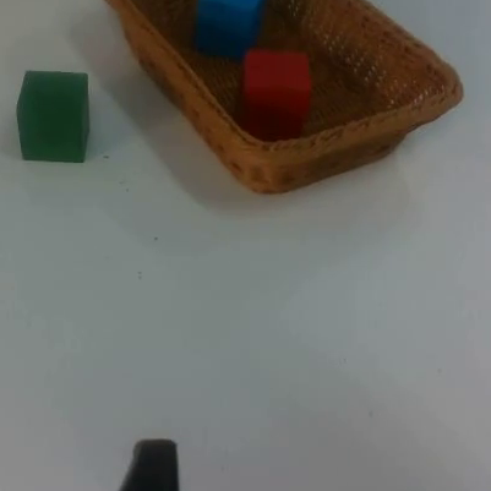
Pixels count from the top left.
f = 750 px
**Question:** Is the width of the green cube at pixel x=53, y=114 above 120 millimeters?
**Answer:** no

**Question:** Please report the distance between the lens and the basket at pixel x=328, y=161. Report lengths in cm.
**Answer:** approx. 55.6 centimeters

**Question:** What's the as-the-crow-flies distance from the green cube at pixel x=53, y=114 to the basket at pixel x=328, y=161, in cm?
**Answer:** approx. 20.6 centimeters

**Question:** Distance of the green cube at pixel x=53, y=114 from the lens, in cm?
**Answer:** approx. 55.8 centimeters

